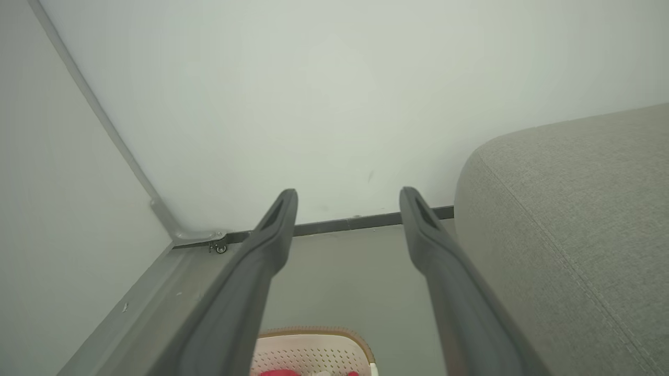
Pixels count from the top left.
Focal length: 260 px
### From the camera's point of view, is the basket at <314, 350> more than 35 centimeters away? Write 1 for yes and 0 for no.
1

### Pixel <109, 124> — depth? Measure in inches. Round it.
~31 inches.

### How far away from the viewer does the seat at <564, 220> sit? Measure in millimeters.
~277 millimeters.

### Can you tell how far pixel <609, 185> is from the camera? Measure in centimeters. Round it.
~28 centimeters.

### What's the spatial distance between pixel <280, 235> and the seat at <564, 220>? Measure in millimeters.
~332 millimeters.

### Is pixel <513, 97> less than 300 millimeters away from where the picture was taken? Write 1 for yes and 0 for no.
0

